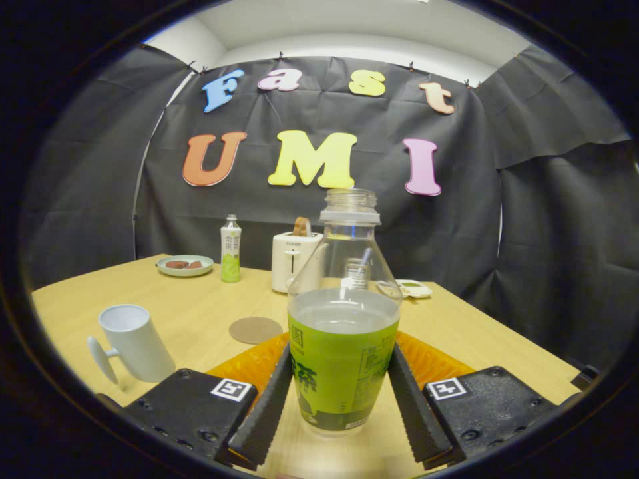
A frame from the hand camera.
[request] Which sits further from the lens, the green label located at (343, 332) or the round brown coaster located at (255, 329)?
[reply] I'd go with the round brown coaster.
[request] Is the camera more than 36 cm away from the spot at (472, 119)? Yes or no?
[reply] Yes.
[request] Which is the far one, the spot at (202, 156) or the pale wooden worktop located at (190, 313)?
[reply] My answer is the spot at (202, 156).
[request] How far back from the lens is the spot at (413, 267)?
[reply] Roughly 80 cm.
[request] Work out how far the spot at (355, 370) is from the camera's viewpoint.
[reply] Somewhere near 8 cm.
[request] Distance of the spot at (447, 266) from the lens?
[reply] It's 78 cm away.
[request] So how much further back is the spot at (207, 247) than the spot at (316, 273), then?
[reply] 73 cm farther.
